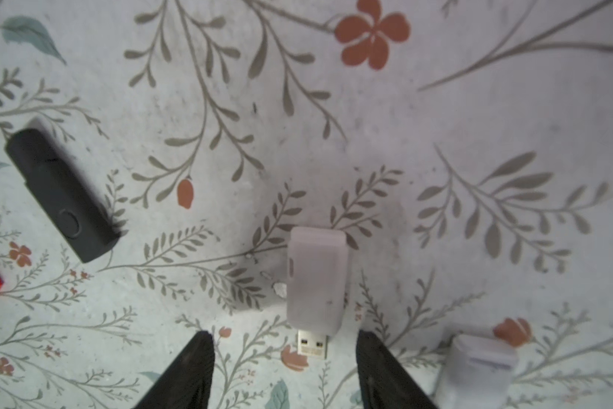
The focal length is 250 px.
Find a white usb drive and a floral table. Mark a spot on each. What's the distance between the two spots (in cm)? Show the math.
White usb drive: pixel (316, 280), depth ≈ 8.8 cm
Floral table: pixel (356, 103), depth ≈ 7.7 cm
Gap across the image ≈ 5.5 cm
Depth gap = 8.8 - 7.7 = 1.1 cm
Distance = √(gap across the image² + depth gap²) = √(5.5² + 1.1²) = 5.6 cm
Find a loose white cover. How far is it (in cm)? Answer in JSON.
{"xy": [477, 369], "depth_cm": 8.4}
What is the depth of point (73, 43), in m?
0.09
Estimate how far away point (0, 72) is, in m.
0.10
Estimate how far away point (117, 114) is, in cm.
9.4
